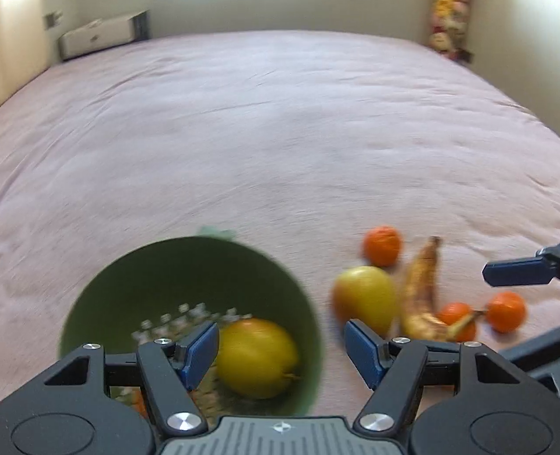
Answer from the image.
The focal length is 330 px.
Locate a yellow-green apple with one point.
(255, 357)
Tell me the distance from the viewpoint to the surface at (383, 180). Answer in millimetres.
Its depth is about 478 millimeters.
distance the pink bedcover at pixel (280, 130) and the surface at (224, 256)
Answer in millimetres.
Around 371 millimeters, point to point.
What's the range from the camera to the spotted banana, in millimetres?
306 millimeters.
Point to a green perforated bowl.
(113, 280)
